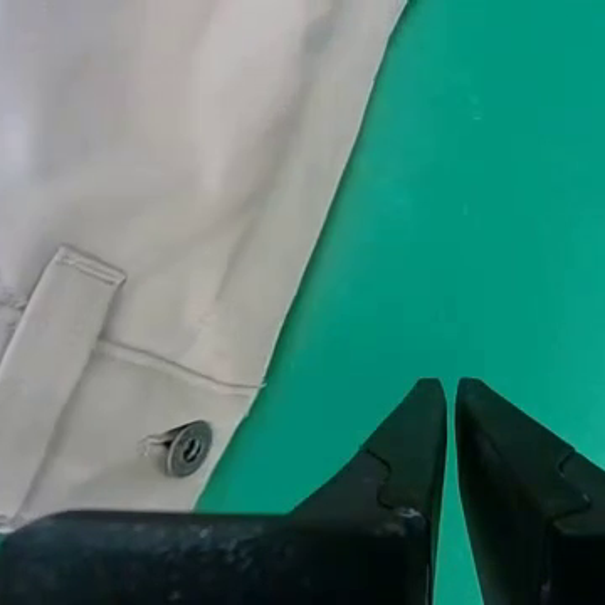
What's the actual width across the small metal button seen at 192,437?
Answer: 14 mm
